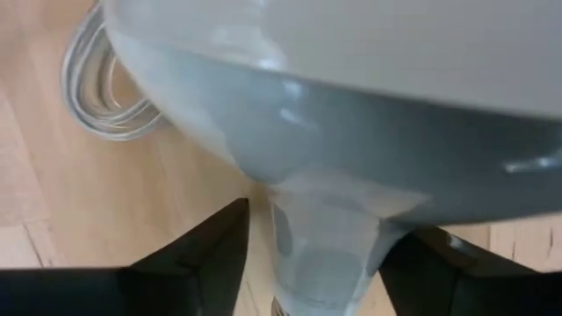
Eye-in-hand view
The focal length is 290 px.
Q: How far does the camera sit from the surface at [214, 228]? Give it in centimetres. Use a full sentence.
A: Along the camera's viewing axis, the surface at [214, 228] is 7.6 centimetres out.
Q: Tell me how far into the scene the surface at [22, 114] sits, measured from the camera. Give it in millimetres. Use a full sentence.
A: From where the picture was taken, the surface at [22, 114] is about 100 millimetres away.
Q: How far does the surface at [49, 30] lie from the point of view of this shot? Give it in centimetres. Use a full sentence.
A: From the viewpoint of this photo, the surface at [49, 30] is 9.5 centimetres away.
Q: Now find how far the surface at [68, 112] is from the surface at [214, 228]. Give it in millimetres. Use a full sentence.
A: distance from the surface at [214, 228] to the surface at [68, 112] is roughly 74 millimetres
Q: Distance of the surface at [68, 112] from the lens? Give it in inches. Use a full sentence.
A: The depth of the surface at [68, 112] is 4.0 inches.
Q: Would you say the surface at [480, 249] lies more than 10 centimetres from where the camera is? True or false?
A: False
